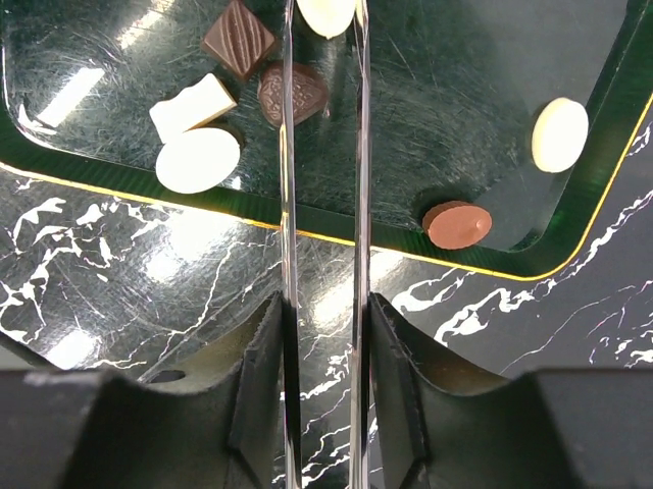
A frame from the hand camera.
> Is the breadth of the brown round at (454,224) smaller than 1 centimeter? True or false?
false
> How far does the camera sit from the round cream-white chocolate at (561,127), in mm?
about 213 millimeters
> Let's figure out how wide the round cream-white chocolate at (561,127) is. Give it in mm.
about 29 millimeters
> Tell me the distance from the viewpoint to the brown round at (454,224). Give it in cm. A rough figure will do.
about 21 centimeters
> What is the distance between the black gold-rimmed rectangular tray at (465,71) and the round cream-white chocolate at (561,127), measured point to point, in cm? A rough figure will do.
about 6 centimeters
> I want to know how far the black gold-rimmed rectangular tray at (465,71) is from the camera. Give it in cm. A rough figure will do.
about 20 centimeters
